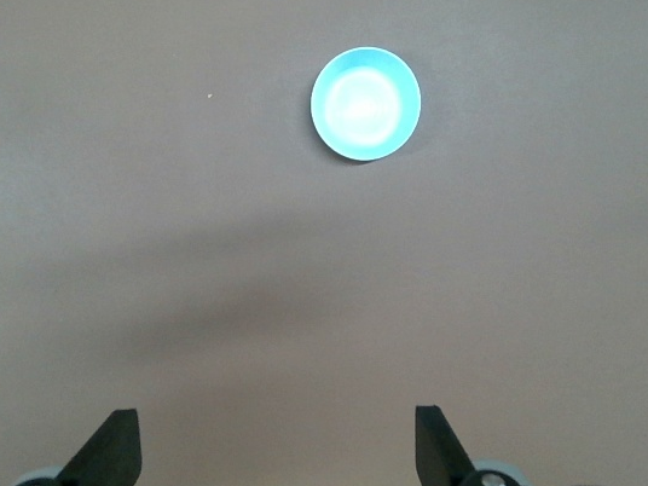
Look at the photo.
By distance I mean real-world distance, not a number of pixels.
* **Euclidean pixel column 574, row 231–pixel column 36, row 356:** 69.5 cm.
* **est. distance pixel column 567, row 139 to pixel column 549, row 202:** 7.5 cm.
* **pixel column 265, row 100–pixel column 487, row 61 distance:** 25.9 cm.
